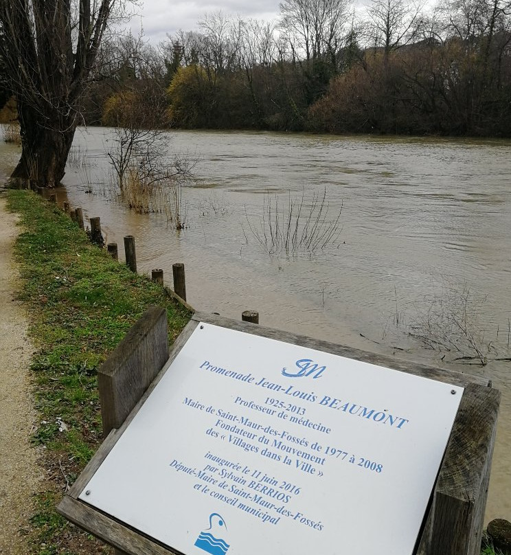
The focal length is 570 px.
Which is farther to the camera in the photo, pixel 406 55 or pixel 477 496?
pixel 406 55

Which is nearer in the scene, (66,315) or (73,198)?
(66,315)

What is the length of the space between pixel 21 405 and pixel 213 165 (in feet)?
69.5

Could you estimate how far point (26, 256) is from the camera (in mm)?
8586

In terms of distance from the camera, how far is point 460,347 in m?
6.89

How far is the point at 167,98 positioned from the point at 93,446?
188 ft

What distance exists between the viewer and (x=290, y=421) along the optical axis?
2.05 meters

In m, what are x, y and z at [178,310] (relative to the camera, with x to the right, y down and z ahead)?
(-0.90, 0.39, 6.58)

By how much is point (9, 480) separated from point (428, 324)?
5.64m

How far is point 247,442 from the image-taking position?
2.04 meters

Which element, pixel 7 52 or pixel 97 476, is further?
pixel 7 52

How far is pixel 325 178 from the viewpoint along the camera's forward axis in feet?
67.2

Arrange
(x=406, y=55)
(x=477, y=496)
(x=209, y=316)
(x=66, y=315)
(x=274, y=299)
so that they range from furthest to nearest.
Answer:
(x=406, y=55), (x=274, y=299), (x=66, y=315), (x=209, y=316), (x=477, y=496)

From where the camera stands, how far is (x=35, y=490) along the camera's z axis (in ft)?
11.2

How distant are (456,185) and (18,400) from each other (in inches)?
651

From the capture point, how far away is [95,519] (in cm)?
201

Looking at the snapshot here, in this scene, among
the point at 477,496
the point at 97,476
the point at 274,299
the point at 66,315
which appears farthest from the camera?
the point at 274,299

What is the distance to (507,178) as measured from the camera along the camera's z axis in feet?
62.4

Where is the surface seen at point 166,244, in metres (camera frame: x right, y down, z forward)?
(-1.92, -0.71, 12.23)

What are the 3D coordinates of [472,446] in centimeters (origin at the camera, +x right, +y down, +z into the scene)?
(65, 50, 169)

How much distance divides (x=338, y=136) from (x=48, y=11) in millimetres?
29183

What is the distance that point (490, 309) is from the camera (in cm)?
813

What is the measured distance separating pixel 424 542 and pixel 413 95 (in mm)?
42638
